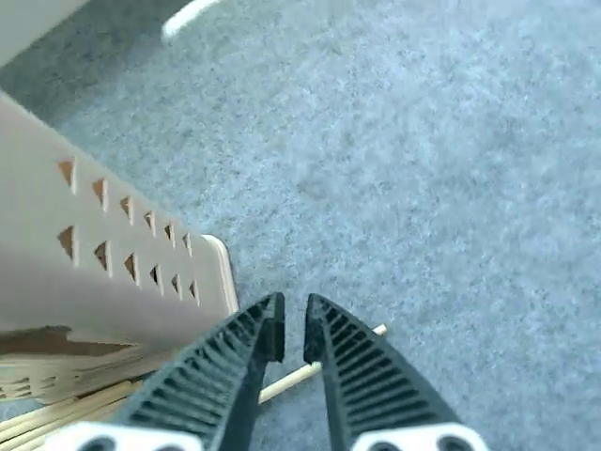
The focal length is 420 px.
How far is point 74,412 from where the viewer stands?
24.5 cm

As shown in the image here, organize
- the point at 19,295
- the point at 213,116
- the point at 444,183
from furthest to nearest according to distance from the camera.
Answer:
1. the point at 213,116
2. the point at 444,183
3. the point at 19,295

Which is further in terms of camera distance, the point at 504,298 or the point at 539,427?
the point at 504,298

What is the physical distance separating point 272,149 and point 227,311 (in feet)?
0.358

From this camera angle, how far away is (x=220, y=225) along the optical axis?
270 mm

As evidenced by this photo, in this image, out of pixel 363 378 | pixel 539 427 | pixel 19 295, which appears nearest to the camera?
pixel 363 378

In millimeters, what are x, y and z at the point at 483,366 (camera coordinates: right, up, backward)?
(83, -68, -206)

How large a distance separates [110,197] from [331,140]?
0.486ft

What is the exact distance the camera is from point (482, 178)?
0.239 meters

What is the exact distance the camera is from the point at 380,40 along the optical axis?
11.54 inches

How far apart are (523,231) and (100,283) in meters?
0.200

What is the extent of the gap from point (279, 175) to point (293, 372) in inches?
4.75

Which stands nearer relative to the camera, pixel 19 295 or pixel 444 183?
pixel 19 295

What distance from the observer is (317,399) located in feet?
0.722

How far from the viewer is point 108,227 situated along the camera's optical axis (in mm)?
156

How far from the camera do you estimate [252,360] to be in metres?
0.102

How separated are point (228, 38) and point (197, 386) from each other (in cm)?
30.3

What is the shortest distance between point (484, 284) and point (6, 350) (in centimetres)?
21.0

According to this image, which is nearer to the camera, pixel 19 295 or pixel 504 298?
pixel 19 295

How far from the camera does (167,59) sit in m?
0.338

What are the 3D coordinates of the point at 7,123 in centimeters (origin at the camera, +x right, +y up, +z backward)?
(-8.8, 3.0, -12.3)

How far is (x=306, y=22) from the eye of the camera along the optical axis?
317mm

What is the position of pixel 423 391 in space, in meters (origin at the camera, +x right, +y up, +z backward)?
(0.023, -0.034, -0.088)
